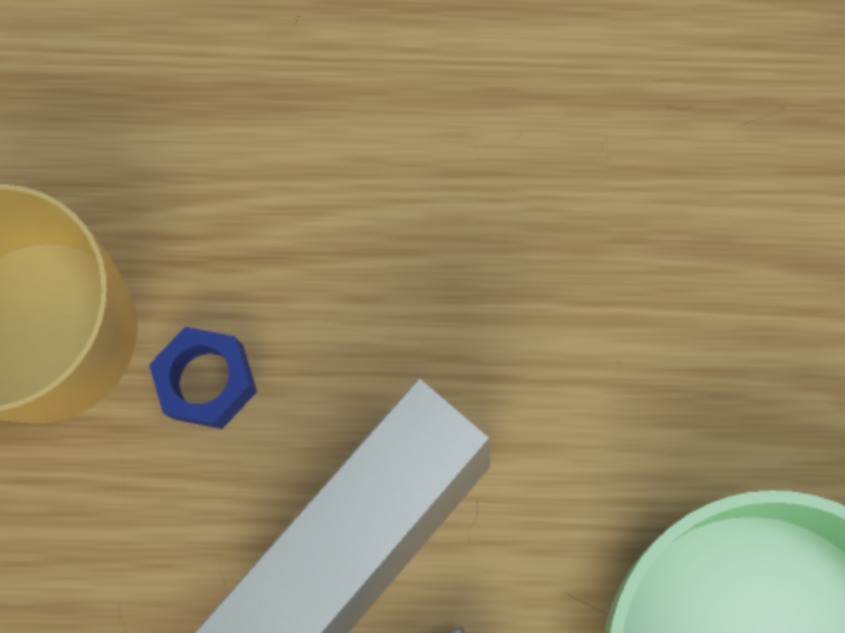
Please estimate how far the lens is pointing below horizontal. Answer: 77 deg
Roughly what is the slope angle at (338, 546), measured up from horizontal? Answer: 0 deg
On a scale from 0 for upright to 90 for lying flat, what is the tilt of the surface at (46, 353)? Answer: 90 deg
